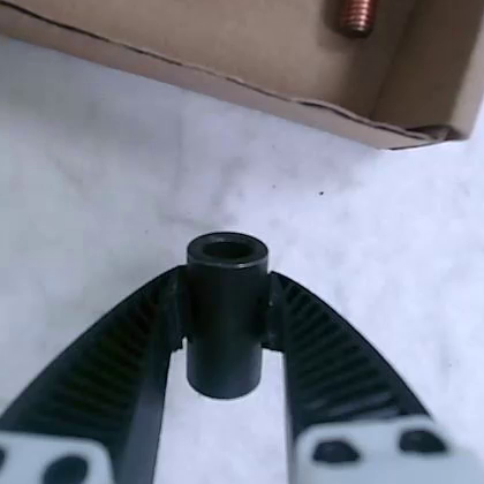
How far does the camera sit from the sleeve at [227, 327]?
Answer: Maybe 4.9 inches.
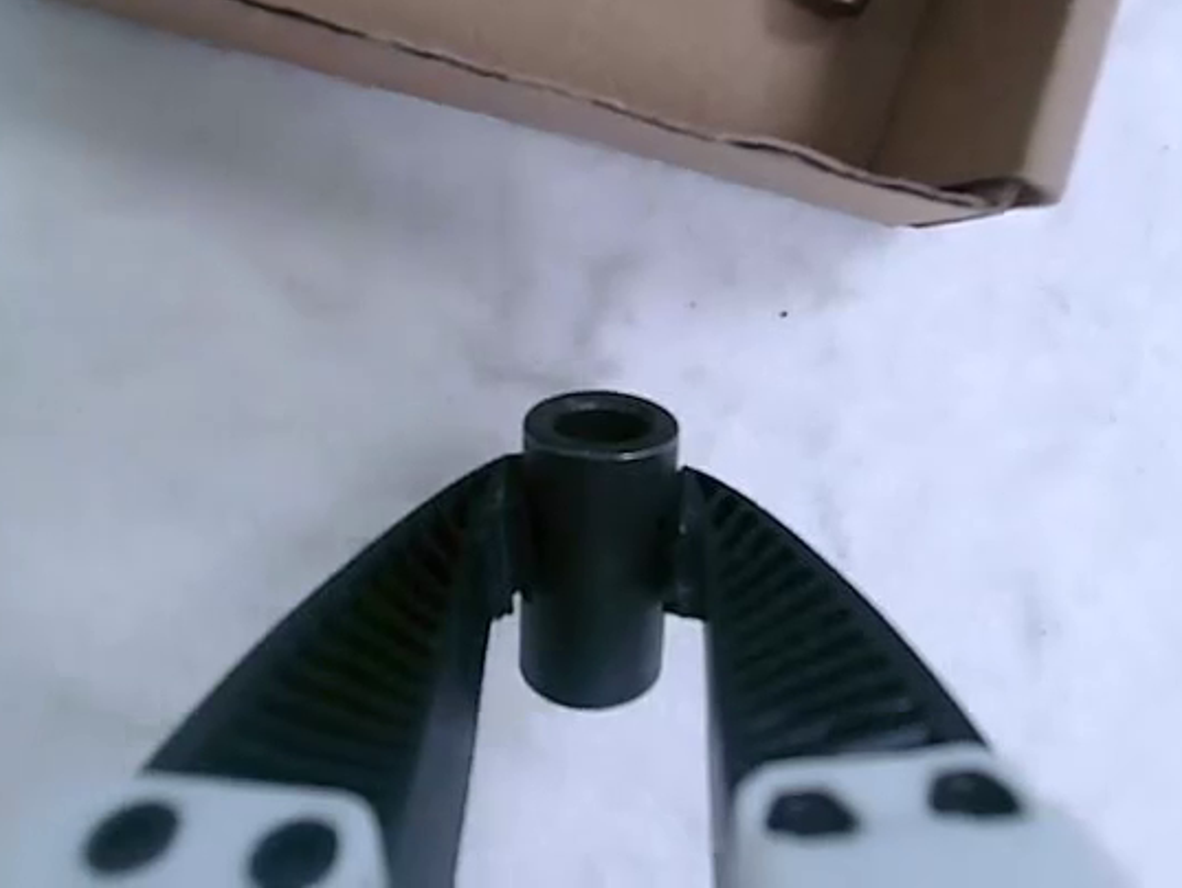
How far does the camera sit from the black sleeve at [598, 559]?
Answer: Maybe 4.9 inches.
